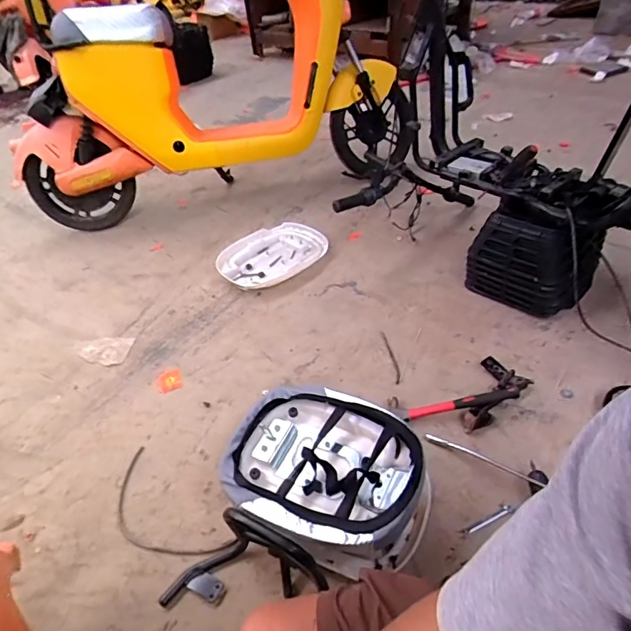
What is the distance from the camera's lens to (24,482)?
1.003 m

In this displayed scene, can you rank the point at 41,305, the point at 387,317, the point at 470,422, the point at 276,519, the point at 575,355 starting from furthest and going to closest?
1. the point at 41,305
2. the point at 387,317
3. the point at 575,355
4. the point at 470,422
5. the point at 276,519

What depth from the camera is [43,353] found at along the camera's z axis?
129.9cm

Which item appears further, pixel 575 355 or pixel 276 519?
pixel 575 355

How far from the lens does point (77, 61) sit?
4.587 feet

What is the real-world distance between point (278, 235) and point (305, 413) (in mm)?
811

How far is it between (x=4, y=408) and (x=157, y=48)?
1138 millimetres

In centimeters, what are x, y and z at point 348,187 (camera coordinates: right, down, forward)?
(13.7, -52.7, 191.4)

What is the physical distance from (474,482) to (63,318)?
1.219m

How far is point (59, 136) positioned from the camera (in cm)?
155.8

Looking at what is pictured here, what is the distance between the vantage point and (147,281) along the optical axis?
4.897ft

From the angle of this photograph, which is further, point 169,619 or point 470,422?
point 470,422

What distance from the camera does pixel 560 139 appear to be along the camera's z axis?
2083 millimetres

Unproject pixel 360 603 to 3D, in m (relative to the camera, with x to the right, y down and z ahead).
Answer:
(0.047, 0.304, 0.491)

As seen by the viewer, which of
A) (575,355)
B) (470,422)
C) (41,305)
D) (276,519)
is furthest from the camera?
(41,305)

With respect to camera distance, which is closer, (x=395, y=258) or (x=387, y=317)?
(x=387, y=317)

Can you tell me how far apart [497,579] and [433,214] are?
59.02 inches

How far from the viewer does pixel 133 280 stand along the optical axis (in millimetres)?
1507

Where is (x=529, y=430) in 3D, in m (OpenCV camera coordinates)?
(0.451, 0.243, 0.979)

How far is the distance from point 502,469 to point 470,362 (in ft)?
0.949

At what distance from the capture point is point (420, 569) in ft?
2.586

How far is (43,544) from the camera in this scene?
0.901 m

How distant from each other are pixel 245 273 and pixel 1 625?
105.4cm
